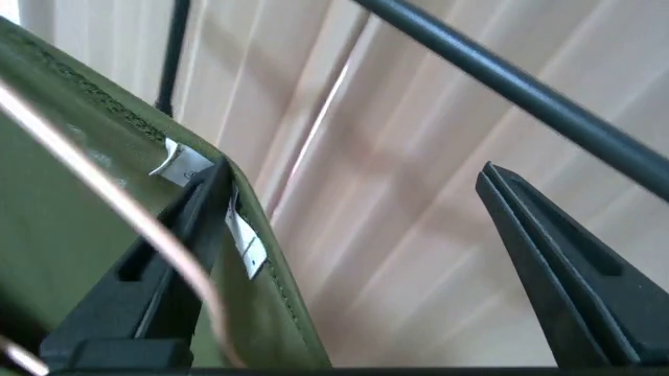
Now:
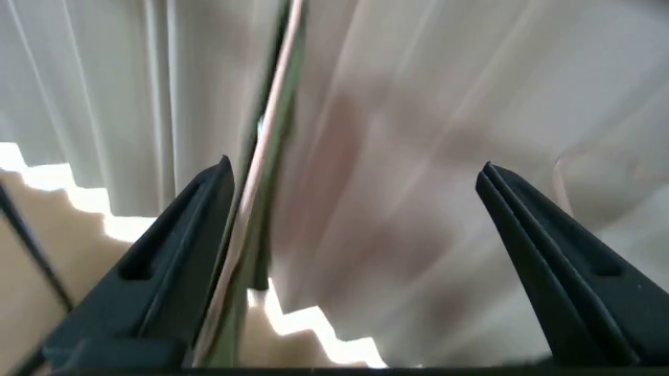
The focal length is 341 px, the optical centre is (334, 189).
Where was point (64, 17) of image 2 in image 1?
[230, 106]
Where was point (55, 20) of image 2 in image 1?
[222, 107]
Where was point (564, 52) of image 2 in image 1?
[650, 244]
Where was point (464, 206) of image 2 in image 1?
[527, 352]
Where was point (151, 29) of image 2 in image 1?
[295, 133]
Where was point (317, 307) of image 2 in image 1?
out of view
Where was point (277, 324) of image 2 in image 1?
out of view
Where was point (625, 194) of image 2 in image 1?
out of view
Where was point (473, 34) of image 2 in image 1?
[567, 209]
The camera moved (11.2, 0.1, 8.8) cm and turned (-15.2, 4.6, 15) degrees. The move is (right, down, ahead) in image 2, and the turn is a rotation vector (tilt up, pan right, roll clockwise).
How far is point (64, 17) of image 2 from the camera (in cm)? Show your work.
Same point in image 1: (230, 106)
Lens distortion: too large to triangulate
Estimated depth ≈ 56.5 cm
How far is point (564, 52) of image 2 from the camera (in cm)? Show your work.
Same point in image 1: (650, 244)
Lens distortion: small
Without the rotation = (650, 244) rotated by (15.2, -4.6, -15) degrees = (601, 77)
Shift in x = 601 − 564 = 37 px
Pixels from centre = 601 − 334 = 267 px
Depth = (focal length × move right − pixels from centre × move ahead) / shift = (341 × 11.2 − 267 × 8.8) / 37 = (3819.2 − 2349.6) / 37 = 1469.6 / 37 = 39.7 cm
